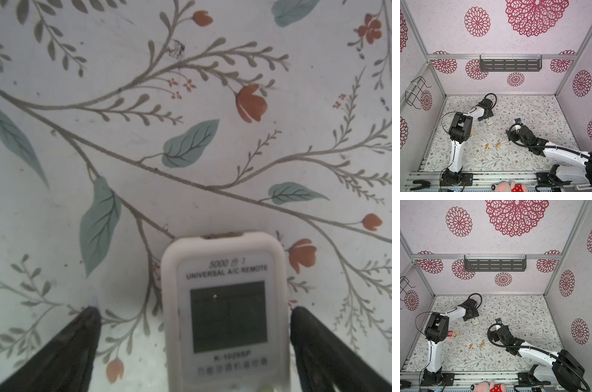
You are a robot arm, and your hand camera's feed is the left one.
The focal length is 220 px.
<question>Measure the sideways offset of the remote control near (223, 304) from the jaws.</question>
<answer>My estimate is 1.2 cm to the right.</answer>
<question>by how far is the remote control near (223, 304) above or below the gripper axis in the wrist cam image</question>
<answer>About 1.3 cm up.</answer>
